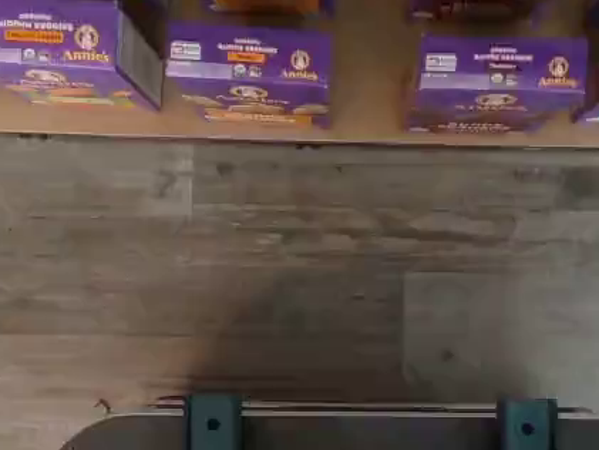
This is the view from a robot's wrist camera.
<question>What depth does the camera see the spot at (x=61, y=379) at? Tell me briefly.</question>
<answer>It's 99.7 cm away.</answer>
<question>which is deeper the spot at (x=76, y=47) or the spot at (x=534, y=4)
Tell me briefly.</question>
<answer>The spot at (x=534, y=4) lies farther out.</answer>
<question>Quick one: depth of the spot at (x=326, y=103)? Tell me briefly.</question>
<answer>Approximately 80.2 cm.</answer>
